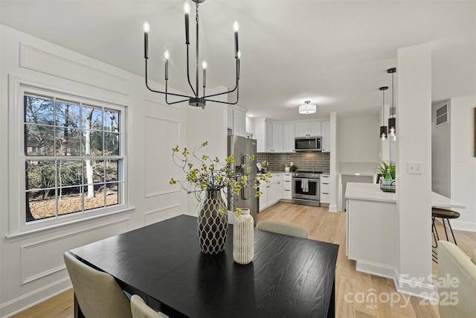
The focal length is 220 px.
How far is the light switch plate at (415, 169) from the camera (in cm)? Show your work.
Edge pixels: (406, 168), (422, 168)
Physical size ≈ 14.8 cm
Size in pixels = 422 − 406 = 16 px
Depth = focal length × physical size / size in pixels = 220 × 14.8 / 16 = 203.5 cm
